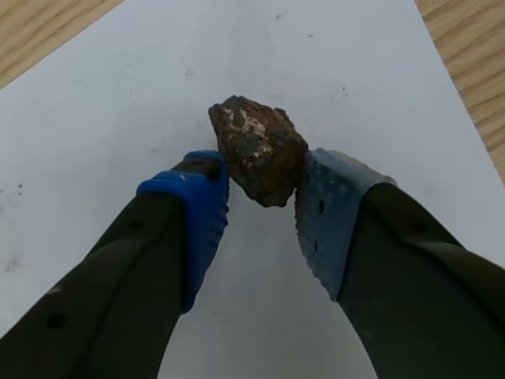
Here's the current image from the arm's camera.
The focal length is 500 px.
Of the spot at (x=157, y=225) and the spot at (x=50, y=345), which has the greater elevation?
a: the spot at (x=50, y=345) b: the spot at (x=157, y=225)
a
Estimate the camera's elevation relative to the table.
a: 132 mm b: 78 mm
a
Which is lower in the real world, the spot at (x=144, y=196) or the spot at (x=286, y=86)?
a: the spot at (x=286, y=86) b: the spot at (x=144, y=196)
a
